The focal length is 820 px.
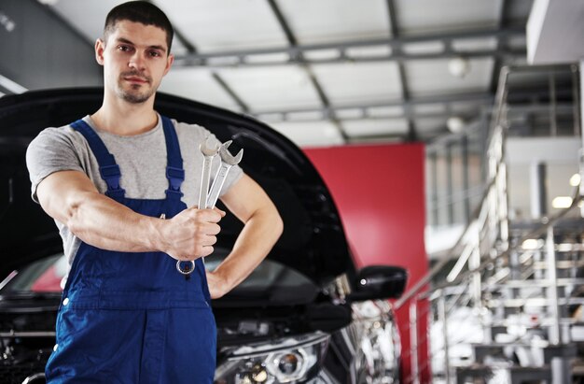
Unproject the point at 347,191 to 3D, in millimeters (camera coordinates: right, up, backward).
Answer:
(802, 13, -11836)

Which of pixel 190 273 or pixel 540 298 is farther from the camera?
pixel 540 298

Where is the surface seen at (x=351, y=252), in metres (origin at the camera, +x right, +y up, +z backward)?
(0.16, -0.16, -2.19)

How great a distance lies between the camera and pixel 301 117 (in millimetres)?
12391

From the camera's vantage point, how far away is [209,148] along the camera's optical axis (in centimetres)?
85

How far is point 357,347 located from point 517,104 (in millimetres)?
11013

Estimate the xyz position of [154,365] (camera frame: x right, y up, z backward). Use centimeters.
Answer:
(-18, -23, -110)

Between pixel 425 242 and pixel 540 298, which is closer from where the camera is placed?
pixel 540 298

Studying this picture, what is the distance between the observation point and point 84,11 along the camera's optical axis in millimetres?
2570

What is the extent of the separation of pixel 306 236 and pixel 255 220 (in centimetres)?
56

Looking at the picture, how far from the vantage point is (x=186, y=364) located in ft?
3.67

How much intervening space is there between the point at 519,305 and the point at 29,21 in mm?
4013

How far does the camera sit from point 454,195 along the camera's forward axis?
13914 millimetres

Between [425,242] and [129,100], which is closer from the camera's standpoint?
[129,100]

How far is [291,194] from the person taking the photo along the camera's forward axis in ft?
5.75

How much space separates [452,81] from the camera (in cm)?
1145

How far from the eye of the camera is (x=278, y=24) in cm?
895

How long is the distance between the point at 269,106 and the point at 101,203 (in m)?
11.2

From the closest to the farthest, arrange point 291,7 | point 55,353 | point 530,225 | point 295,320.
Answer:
point 55,353 < point 295,320 < point 530,225 < point 291,7

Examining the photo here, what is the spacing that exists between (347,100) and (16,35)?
888cm

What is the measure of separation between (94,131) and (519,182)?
36.4 feet

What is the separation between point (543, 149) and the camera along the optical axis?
1036 cm

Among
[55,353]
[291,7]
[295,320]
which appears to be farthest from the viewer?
[291,7]
